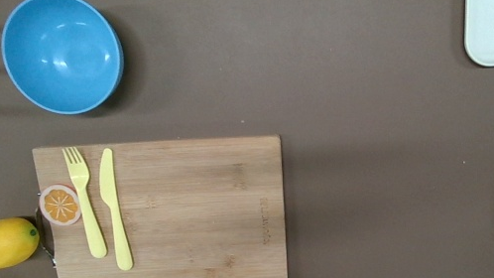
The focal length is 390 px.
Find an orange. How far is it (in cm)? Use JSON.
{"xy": [59, 202], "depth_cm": 52.0}
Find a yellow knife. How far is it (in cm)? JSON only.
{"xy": [107, 173], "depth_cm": 51.4}
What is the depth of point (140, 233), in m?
0.53
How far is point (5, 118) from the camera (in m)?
0.51
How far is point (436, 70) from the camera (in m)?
0.50
